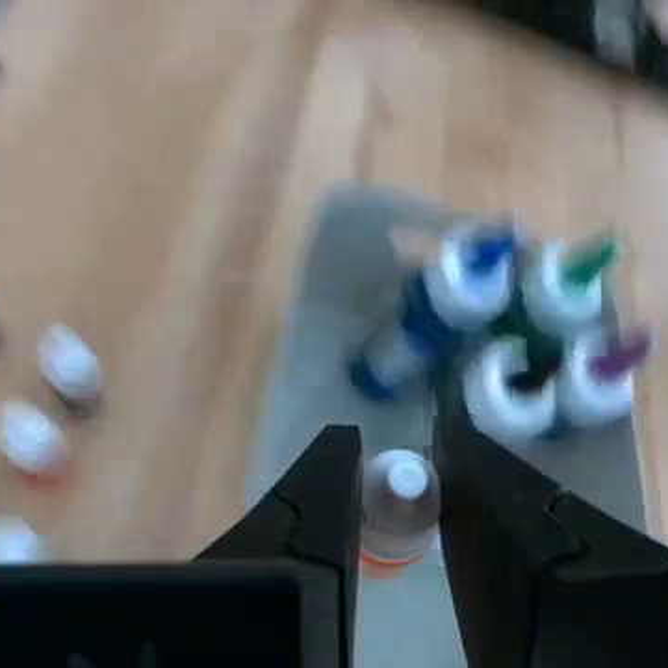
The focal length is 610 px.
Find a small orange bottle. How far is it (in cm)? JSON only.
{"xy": [394, 505], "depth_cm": 9.7}
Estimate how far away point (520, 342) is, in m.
0.223
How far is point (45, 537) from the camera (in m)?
0.221
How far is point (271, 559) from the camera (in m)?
0.059
